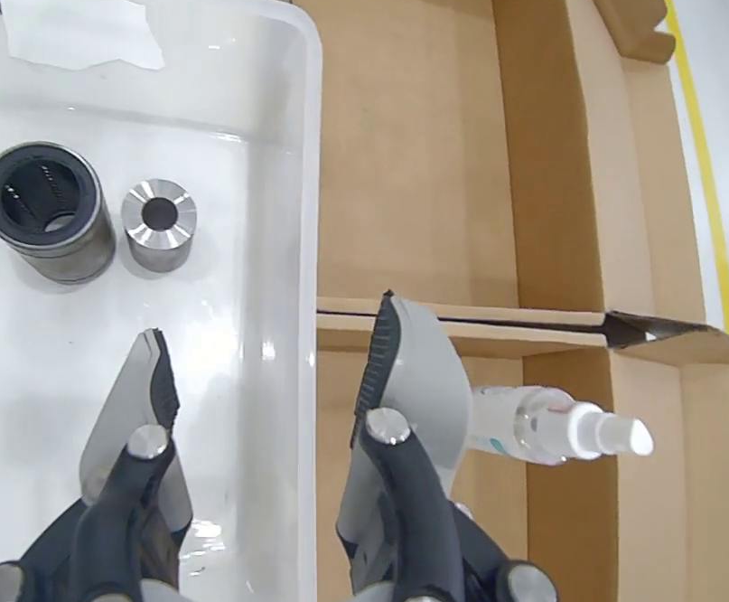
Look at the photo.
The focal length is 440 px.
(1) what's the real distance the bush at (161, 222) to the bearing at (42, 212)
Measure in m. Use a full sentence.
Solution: The distance from the bush at (161, 222) to the bearing at (42, 212) is 0.069 meters.
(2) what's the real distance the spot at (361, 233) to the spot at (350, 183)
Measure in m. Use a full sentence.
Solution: The distance from the spot at (361, 233) to the spot at (350, 183) is 0.038 meters.
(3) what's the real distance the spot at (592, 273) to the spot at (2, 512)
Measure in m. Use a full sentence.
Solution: The distance from the spot at (592, 273) to the spot at (2, 512) is 0.392 meters.
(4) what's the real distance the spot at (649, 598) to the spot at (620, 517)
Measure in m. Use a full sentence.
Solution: The distance from the spot at (649, 598) to the spot at (620, 517) is 0.101 meters.
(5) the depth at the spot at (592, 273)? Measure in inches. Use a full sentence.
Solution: In this image, the depth of the spot at (592, 273) is roughly 12.4 inches.
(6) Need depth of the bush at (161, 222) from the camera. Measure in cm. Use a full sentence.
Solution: From the lens, the bush at (161, 222) is about 21.6 centimeters away.
